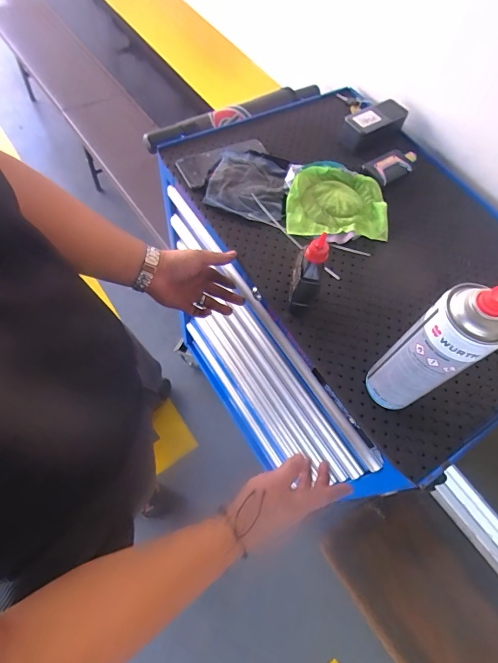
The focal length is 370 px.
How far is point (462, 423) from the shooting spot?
1.590ft

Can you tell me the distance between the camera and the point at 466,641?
1145mm

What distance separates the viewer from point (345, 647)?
1.14 m

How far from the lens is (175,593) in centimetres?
36.0

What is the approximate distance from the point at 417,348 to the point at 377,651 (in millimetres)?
1242

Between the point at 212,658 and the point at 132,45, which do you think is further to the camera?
the point at 132,45

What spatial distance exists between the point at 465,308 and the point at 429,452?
8.75 inches

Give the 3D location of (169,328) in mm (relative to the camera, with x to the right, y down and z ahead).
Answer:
(-343, -15, 1603)

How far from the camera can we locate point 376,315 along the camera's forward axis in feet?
1.83

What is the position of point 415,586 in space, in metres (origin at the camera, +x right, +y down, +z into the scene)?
(0.548, 0.837, 1.225)

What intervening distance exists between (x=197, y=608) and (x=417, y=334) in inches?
48.71

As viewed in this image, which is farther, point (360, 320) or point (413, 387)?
point (360, 320)

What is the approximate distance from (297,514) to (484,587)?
1.23m

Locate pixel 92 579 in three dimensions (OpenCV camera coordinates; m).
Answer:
(-0.148, 0.235, 0.352)

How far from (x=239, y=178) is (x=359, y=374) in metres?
0.39

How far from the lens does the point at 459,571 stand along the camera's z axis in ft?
4.06

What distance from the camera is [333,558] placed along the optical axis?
49.19 inches

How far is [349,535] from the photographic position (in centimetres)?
127.6

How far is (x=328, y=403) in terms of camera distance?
0.55 metres

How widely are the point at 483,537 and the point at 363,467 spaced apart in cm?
102.0

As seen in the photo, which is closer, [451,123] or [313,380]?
[313,380]

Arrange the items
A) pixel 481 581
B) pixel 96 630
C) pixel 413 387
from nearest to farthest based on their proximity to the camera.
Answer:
pixel 96 630, pixel 413 387, pixel 481 581

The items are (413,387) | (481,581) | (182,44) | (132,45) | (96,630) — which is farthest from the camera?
(132,45)
